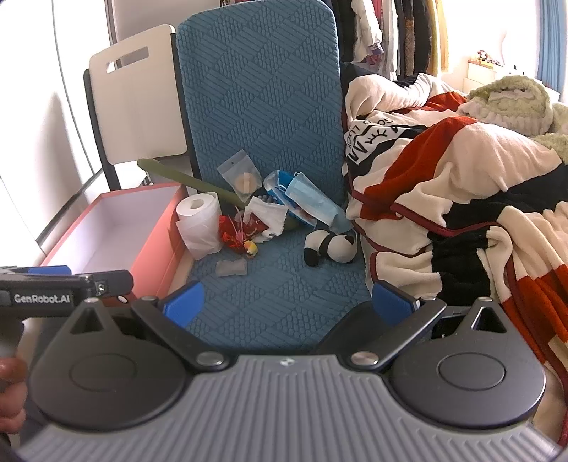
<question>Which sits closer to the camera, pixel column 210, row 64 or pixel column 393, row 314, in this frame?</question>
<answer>pixel column 393, row 314</answer>
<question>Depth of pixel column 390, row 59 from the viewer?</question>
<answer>roughly 1265 mm</answer>
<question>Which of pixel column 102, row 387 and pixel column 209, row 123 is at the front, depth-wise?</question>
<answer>pixel column 102, row 387</answer>
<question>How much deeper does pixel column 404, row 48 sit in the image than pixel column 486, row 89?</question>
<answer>roughly 686 mm</answer>
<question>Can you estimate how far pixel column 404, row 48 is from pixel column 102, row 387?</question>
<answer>roughly 1804 mm</answer>
